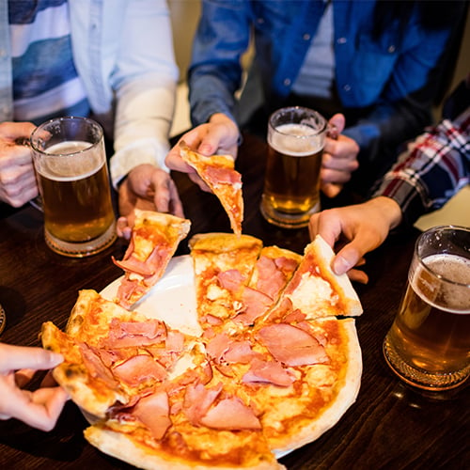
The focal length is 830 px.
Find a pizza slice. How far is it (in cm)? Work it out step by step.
Pixel: (111, 353)
Edge pixels: (43, 346), (180, 355)
Apparent size = sqrt((180 - 43)**2 + (355 - 346)**2) = 137 px
Physical size ~ 13.5 cm
Depth = focal length * physical size / apparent size = 830 * 13.5 / 137 = 81.8 cm
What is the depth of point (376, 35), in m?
1.26
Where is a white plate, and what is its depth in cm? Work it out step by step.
Pixel: (169, 297)
Edge pixels: (104, 288), (195, 301)
Apparent size = sqrt((195 - 104)**2 + (301 - 288)**2) = 92 px
Physical size ~ 9.9 cm
Depth = focal length * physical size / apparent size = 830 * 9.9 / 92 = 89.3 cm
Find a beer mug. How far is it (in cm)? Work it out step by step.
Pixel: (73, 186)
Edge pixels: (64, 118), (85, 256)
Apparent size = sqrt((85 - 64)**2 + (256 - 118)**2) = 140 px
Physical size ~ 15.6 cm
Depth = focal length * physical size / apparent size = 830 * 15.6 / 140 = 92.5 cm
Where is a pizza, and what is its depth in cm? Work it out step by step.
Pixel: (148, 253)
Edge pixels: (121, 305), (168, 213)
Apparent size = sqrt((168 - 121)**2 + (305 - 213)**2) = 103 px
Physical size ~ 11.4 cm
Depth = focal length * physical size / apparent size = 830 * 11.4 / 103 = 91.9 cm
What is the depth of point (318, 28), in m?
1.30
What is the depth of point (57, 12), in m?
1.11
